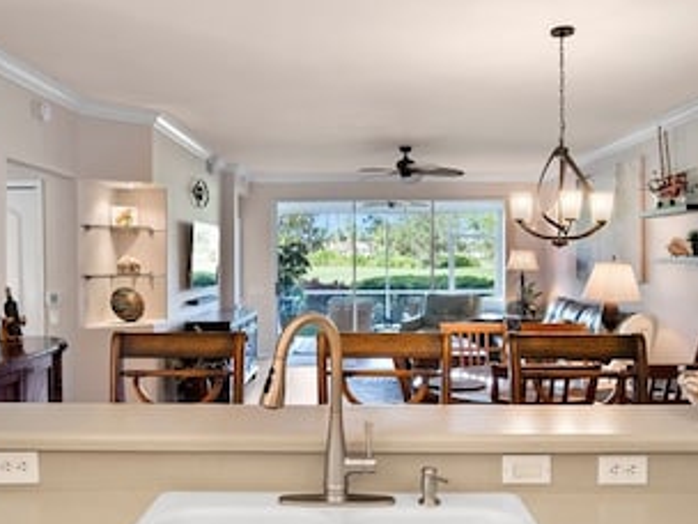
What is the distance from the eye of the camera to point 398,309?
9.49 m

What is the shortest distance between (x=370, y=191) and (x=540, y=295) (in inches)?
102

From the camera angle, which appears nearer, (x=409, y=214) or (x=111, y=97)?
(x=111, y=97)

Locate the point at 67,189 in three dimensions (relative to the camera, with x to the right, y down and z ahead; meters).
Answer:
(-2.00, -0.51, 4.98)

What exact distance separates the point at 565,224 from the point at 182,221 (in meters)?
3.40

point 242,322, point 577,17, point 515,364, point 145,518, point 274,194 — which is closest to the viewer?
point 145,518

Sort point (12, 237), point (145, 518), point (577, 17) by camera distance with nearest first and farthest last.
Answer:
point (145, 518), point (577, 17), point (12, 237)

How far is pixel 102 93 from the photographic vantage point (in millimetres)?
4748

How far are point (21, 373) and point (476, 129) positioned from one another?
4.31 metres

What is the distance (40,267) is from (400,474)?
3.82 m

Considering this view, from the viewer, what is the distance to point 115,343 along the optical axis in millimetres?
2346

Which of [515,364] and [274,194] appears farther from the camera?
[274,194]

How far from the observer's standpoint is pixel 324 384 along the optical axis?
8.22 feet

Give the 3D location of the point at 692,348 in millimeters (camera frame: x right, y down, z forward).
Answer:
(2611, 659, 5407)

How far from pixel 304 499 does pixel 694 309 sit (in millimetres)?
4674

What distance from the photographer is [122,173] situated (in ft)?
17.0

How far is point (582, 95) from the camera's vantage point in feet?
16.0

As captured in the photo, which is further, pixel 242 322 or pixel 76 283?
pixel 242 322

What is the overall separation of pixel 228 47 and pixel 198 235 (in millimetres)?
3086

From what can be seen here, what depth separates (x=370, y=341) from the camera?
248cm

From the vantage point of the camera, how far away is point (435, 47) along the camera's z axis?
3.80 meters

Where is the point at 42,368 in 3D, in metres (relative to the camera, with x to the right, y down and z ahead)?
(-1.58, 0.55, 3.60)

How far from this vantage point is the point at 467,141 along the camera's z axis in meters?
6.82
